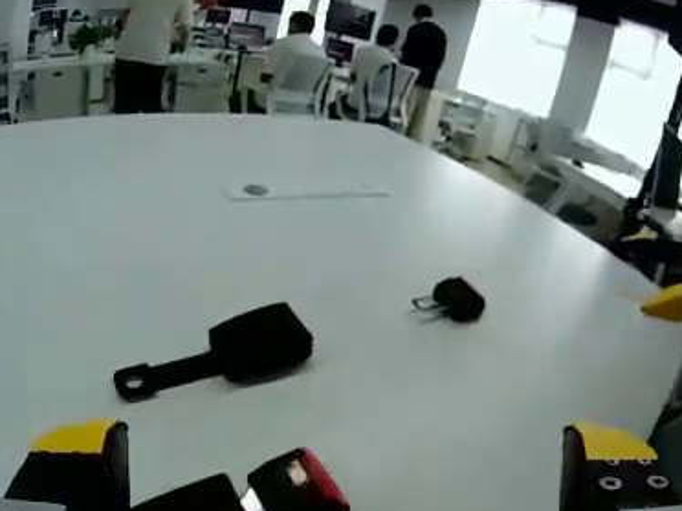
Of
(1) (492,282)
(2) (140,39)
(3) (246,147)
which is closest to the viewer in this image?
(1) (492,282)

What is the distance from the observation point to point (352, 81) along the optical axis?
3.021 m

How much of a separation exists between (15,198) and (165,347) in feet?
1.249

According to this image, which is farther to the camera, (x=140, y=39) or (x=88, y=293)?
(x=140, y=39)

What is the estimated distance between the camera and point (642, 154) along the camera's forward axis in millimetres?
3454

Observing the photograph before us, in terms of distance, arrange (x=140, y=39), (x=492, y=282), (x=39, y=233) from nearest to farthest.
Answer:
1. (x=39, y=233)
2. (x=492, y=282)
3. (x=140, y=39)

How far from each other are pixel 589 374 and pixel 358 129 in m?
1.012

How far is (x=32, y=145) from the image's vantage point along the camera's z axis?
0.584 m

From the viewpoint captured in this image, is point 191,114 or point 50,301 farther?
point 191,114

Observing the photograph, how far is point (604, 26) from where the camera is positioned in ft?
11.173

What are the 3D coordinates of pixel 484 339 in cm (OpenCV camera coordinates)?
(15.1, 8.9, 38.3)

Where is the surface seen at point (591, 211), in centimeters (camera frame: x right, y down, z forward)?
(172.0, -29.0, 226.3)

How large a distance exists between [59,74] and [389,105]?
2706 millimetres

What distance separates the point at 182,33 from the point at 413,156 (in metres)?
2.311

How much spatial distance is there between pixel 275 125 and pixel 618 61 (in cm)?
477.0

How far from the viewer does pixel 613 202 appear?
6.148ft

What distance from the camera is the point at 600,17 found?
3.395 metres

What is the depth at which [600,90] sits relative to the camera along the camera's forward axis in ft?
12.156

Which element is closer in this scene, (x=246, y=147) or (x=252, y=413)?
(x=252, y=413)

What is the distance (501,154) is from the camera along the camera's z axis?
457.9 centimetres

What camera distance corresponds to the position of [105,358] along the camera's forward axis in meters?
0.257

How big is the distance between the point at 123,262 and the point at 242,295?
136 mm

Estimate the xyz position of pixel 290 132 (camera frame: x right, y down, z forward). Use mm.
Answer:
(-130, -315, 959)
